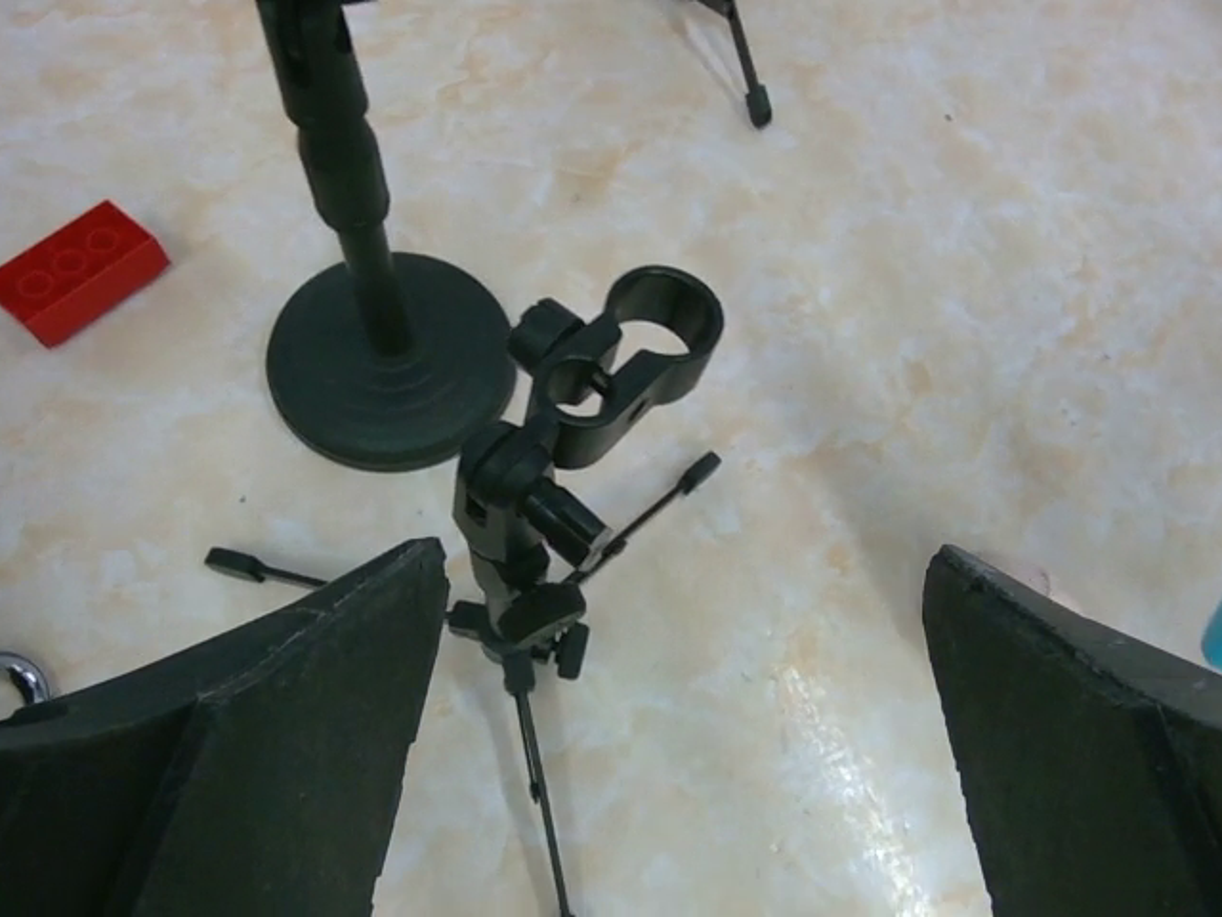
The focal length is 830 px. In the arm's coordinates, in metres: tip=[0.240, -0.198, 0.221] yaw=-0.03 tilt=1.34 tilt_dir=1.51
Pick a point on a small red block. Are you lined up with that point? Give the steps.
Small red block: at (86, 268)
Spot straight below the gripper: (590, 736)
Offset right in the image ~ -0.232 m
Offset up in the image ~ 0.182 m
Image right, in the arm's axes = (cos(yaw), sin(yaw)) = (cos(-0.03), sin(-0.03)) = (1.000, -0.030)
Image up, in the arm's axes = (-sin(yaw), cos(yaw)) = (0.030, 1.000)
Move = offset right * image right + offset up * image up = -0.232 * (1.000, -0.030) + 0.182 * (0.030, 1.000) = (-0.227, 0.189) m
Goal = tip + move = (0.240, -0.198) + (-0.227, 0.189) = (0.013, -0.009) m
Distance to move = sqrt((-0.227)**2 + 0.189**2) = 0.295 m
Lined up (within 0.02 m)? 0.295 >= 0.02, so no
